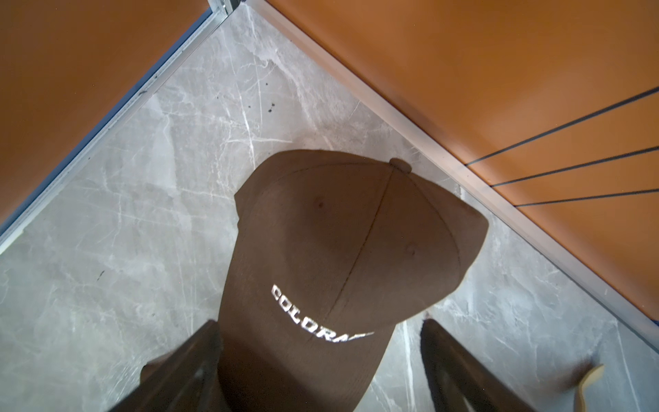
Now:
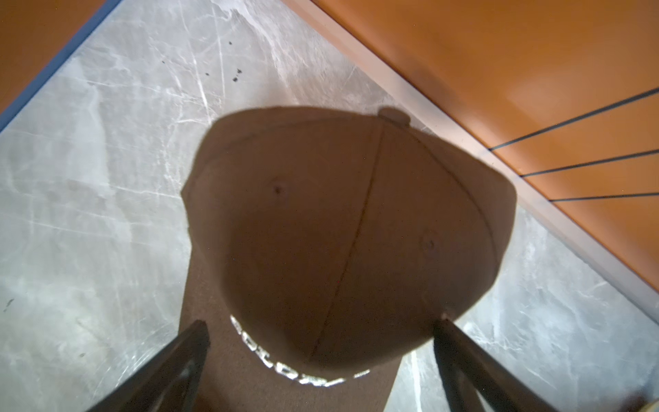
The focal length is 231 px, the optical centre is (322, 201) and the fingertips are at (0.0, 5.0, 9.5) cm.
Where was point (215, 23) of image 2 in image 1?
[256, 69]
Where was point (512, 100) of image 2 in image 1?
[476, 129]
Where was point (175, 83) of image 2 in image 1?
[226, 113]
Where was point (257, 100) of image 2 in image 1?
[286, 126]
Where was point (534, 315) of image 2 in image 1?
[500, 295]
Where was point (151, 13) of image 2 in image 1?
[209, 62]
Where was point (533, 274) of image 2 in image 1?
[499, 262]
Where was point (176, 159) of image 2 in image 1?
[225, 169]
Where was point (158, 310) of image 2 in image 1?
[209, 282]
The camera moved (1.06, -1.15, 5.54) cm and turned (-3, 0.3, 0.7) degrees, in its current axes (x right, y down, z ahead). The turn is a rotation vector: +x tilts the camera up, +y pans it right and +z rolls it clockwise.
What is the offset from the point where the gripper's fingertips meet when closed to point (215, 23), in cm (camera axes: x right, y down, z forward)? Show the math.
Same point in image 1: (256, 69)
Lens distortion: small
With the camera's turn undone = (256, 69) rotated by (3, -0.3, -0.7) degrees = (251, 53)
Disparity in x = 251 − 215 = 36 px
Pixels from centre = 251 − 322 = -71 px
Depth = (focal length × move right − pixels from centre × move ahead) / disparity = (231 × 1.06 − (-71) × 5.54) / 36 = (244.86 − (-393.34)) / 36 = 638.2 / 36 = 17.7 cm
Right of the camera ≈ -8.2 cm
Down from the camera ≈ -12.8 cm
Offset = (right, down, depth) − fingertips = (-8.2, -12.8, 17.7) − (0.0, 5.0, 9.5) = (-8.2, -17.8, 8.2) cm
Would closing now pinch that exact spot? no
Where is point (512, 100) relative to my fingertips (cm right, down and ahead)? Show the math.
Same point in image 1: (476, 129)
Lens distortion: small
With the camera's turn undone = (476, 129) rotated by (3, -0.3, -0.7) degrees = (476, 114)
Disparity in x = 476 − 512 = -36 px
Pixels from centre = 476 − 322 = 154 px
Depth = (focal length × move right − pixels from centre × move ahead) / disparity = (231 × 1.06 − 154 × 5.54) / (-36) = (244.86 − 853.16) / (-36) = -608.3 / (-36) = 16.9 cm
Right of the camera ≈ 14.0 cm
Down from the camera ≈ -7.0 cm
Offset = (right, down, depth) − fingertips = (14.0, -7.0, 16.9) − (0.0, 5.0, 9.5) = (14.0, -12.0, 7.4) cm
Would closing now pinch that exact spot? no
